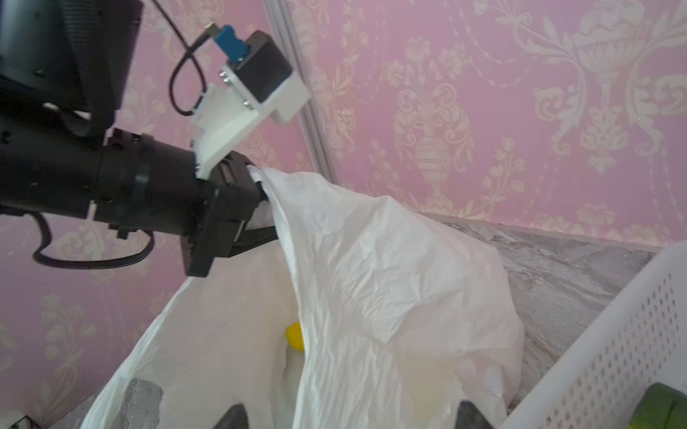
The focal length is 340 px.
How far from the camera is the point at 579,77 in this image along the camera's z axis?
1.536 feet

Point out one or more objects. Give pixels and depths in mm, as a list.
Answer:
- white perforated basket (596, 377): 270 mm

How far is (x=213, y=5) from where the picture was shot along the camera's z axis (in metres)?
0.688

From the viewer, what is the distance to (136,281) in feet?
2.100

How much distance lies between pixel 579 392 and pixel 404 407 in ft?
0.490

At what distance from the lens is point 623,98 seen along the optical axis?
1.466ft

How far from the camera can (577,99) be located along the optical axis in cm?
48.0

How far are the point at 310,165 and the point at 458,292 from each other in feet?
2.241

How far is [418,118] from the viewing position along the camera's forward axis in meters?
0.672

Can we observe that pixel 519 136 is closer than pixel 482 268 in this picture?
No

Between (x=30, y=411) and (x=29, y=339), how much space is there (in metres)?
0.116

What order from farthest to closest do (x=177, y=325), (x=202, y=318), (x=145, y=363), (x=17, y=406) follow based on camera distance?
(x=17, y=406) > (x=202, y=318) > (x=177, y=325) > (x=145, y=363)

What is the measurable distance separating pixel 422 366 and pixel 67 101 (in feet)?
0.932

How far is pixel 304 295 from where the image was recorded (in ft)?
0.725

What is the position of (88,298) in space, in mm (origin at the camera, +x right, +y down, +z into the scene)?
(-439, 137, 590)

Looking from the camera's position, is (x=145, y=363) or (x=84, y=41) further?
(x=145, y=363)

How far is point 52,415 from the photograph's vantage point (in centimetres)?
57.1

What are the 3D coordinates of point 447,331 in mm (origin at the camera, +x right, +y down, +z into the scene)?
(87, 91, 277)
